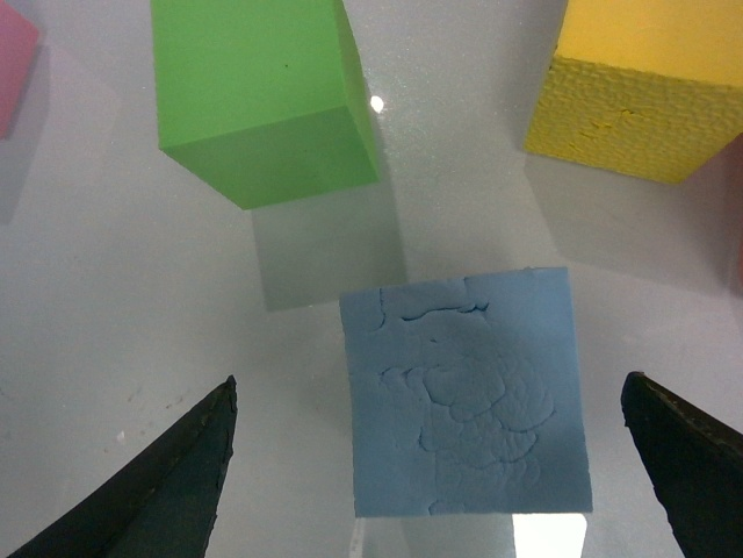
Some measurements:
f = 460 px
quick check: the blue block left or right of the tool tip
right

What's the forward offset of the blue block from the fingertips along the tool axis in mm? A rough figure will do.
15 millimeters

